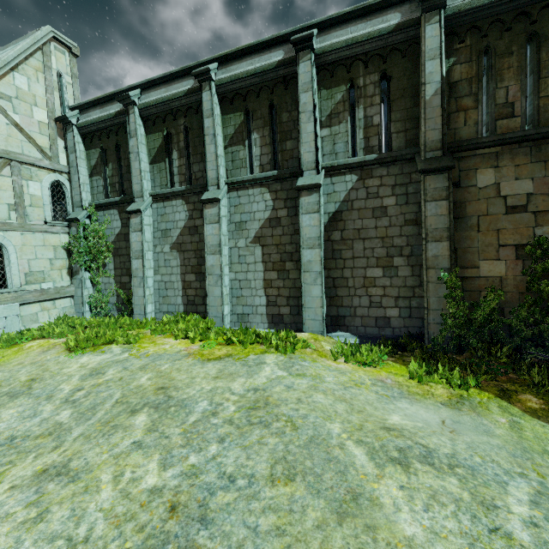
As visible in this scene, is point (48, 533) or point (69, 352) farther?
point (69, 352)

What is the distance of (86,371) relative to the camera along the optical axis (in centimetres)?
690

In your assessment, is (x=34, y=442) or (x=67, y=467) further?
(x=34, y=442)

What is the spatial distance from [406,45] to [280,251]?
23.8 feet

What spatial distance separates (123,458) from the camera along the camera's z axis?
11.8ft

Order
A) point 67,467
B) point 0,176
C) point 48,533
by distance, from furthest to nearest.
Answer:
1. point 0,176
2. point 67,467
3. point 48,533

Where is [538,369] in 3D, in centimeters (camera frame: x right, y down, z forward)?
(558, 201, 581)

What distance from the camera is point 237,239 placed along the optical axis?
1048 cm

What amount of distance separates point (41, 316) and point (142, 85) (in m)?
10.6

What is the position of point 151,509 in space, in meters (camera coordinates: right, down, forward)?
(-1.27, 2.43, 2.83)

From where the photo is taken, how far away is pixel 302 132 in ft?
29.8

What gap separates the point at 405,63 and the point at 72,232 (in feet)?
48.6

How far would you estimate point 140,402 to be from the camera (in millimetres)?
5074

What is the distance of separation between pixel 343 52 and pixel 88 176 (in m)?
12.1

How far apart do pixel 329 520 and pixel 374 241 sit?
7.51 metres

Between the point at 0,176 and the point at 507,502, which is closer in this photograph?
the point at 507,502

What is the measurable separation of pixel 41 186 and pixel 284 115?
429 inches

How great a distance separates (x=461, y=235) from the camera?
7.98m

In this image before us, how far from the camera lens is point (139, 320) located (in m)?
10.7

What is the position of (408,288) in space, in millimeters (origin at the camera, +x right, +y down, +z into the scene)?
(4119, 434, 8422)

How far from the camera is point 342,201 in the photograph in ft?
29.9

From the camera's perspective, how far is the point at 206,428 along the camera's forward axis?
4.12 metres

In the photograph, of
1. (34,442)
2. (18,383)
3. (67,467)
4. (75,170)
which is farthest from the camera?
(75,170)
